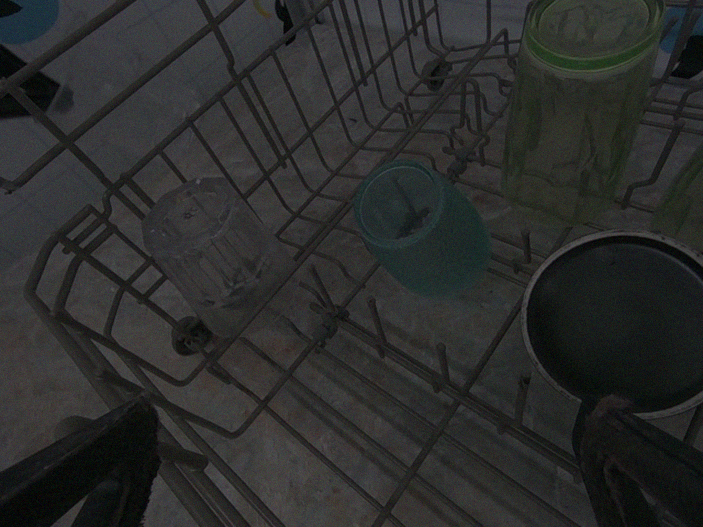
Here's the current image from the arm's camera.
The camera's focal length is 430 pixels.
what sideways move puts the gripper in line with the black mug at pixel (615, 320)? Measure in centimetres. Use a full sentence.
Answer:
The off-center distance of the black mug at pixel (615, 320) from the gripper centerline is 10.8 cm to the right.
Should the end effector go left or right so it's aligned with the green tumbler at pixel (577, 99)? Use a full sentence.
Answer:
Relative to the gripper, the green tumbler at pixel (577, 99) is on the right.
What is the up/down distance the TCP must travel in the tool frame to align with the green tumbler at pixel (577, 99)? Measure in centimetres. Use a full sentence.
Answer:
The TCP, moving up or down in the tool frame to center on the green tumbler at pixel (577, 99), needs to go 5.3 cm up.
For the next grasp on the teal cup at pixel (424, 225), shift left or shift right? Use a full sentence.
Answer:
To line up with the teal cup at pixel (424, 225), the gripper must shift right.
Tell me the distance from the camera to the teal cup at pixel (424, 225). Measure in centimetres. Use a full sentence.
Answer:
The distance from the camera to the teal cup at pixel (424, 225) is 23.8 cm.
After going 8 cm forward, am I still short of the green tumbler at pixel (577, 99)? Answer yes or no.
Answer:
Yes
